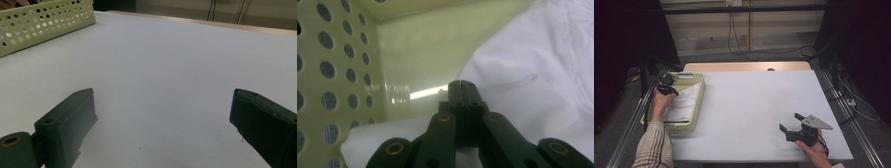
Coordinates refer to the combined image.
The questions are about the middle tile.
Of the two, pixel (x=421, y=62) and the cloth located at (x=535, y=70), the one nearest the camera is the cloth located at (x=535, y=70).
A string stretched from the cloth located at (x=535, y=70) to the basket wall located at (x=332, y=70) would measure 111 mm.
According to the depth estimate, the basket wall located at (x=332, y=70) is 74 mm from the camera.
